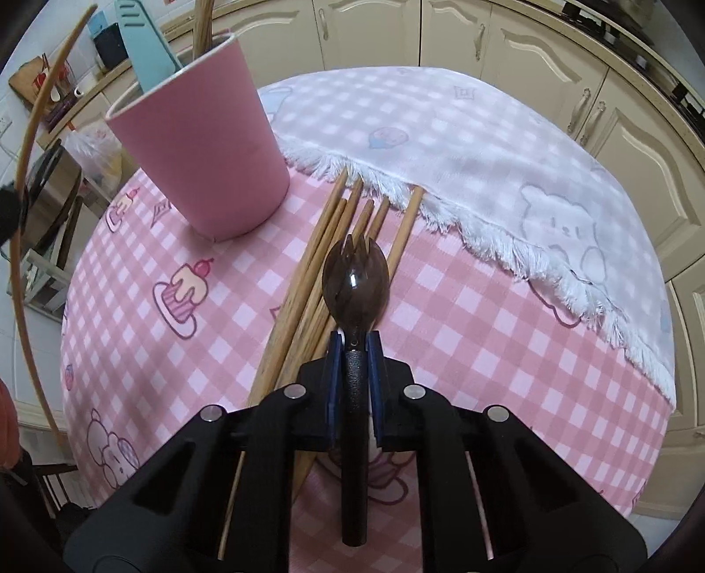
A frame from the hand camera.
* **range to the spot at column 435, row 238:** 15.0 cm
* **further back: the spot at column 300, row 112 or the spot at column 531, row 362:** the spot at column 300, row 112
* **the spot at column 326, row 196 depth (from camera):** 17.0 cm
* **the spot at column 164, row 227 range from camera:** 17.7 cm
